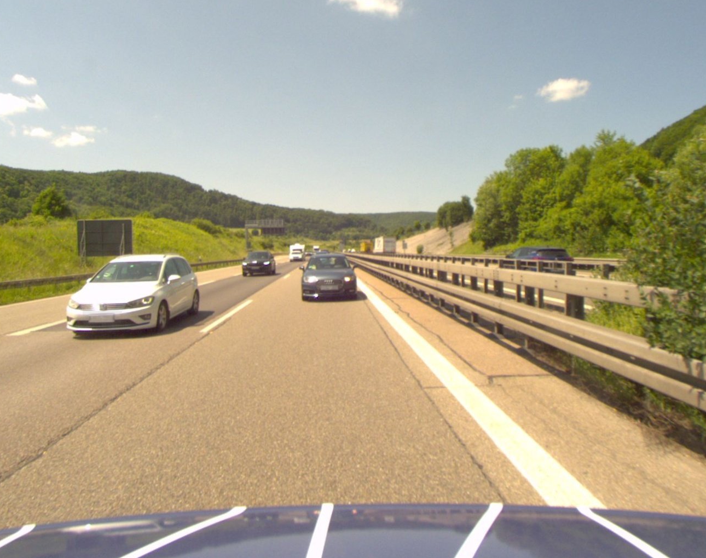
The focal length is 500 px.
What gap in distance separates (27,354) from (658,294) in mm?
9345

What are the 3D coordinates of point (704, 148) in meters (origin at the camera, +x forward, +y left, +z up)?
(28.96, -19.72, 7.46)

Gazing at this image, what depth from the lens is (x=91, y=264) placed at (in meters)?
32.5

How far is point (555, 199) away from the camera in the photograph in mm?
56405

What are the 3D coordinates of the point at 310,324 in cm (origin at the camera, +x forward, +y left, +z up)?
(1100, 100, -99)

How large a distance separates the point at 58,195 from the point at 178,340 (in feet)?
198

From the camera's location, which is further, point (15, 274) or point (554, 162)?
point (554, 162)

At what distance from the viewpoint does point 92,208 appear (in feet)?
209

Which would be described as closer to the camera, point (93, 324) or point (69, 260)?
point (93, 324)

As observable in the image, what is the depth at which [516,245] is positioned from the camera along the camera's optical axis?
60453mm

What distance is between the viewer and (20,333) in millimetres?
10791

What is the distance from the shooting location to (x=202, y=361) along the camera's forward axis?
7.67 m

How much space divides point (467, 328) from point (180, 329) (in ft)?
20.2

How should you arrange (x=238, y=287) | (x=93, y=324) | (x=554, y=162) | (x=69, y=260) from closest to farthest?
(x=93, y=324), (x=238, y=287), (x=69, y=260), (x=554, y=162)

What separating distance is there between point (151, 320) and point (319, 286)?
5908 millimetres

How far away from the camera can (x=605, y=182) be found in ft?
147

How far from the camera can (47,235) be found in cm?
3199

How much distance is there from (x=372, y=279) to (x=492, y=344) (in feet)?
56.3

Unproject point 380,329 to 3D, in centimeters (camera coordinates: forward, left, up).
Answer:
(1018, -49, -100)

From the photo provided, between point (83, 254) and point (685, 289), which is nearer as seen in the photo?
point (685, 289)

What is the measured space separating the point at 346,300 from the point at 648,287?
11865 mm

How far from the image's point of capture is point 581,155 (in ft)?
195

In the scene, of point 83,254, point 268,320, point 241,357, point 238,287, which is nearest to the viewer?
point 241,357
